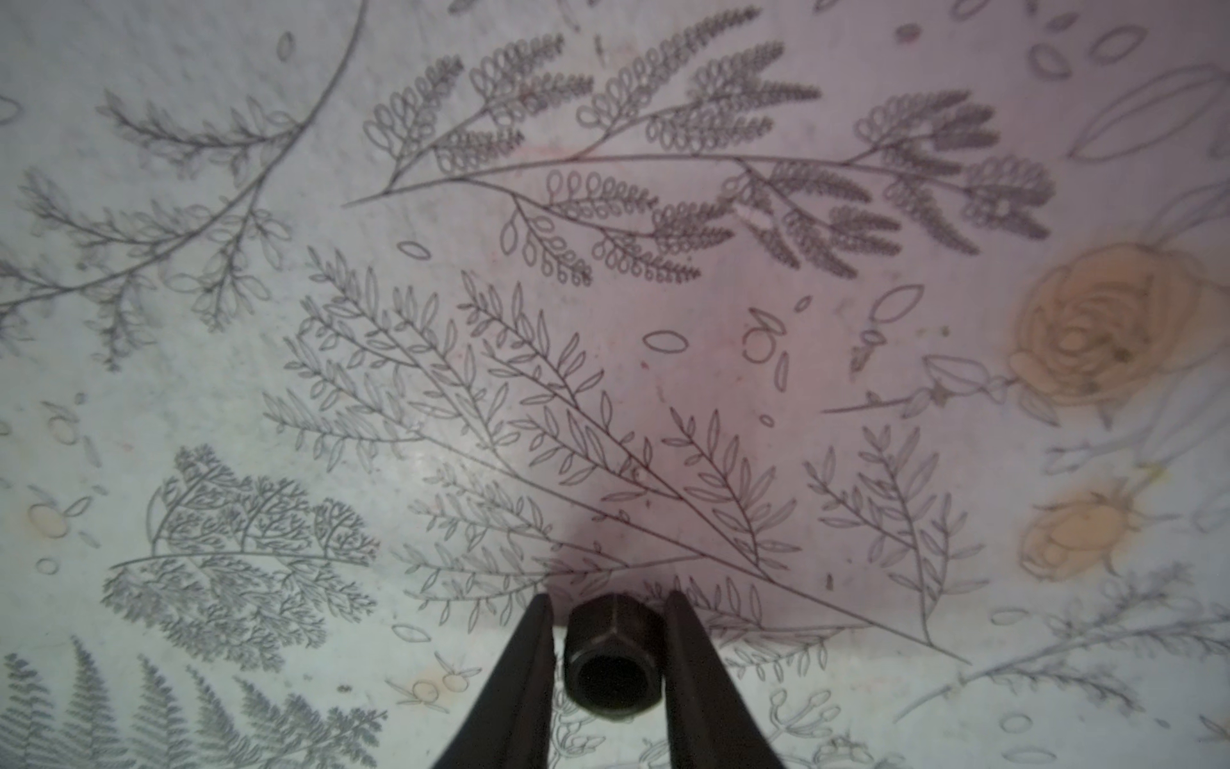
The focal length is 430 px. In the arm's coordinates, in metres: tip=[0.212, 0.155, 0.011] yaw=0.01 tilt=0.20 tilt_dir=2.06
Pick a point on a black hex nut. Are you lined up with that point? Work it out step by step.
Black hex nut: pixel (612, 656)
Going straight down, the gripper lands at: (603, 621)
Offset right in the picture: about 0.003 m
Offset up in the picture: about -0.006 m
Picture right, in the arm's axes = (cos(yaw), sin(yaw)) = (cos(0.01), sin(0.01)) = (1.000, 0.010)
Picture up, in the arm's axes = (-sin(yaw), cos(yaw)) = (-0.010, 1.000)
Move = offset right * picture right + offset up * picture up = 0.003 * (1.000, 0.010) + (-0.006) * (-0.010, 1.000) = (0.003, -0.006) m
New position = tip + move = (0.212, 0.155) + (0.003, -0.006) = (0.215, 0.149) m
Length of the move = sqrt(0.003^2 + (-0.006)^2) = 0.007 m
Lined up (within 0.02 m)? 0.007 < 0.02, so yes
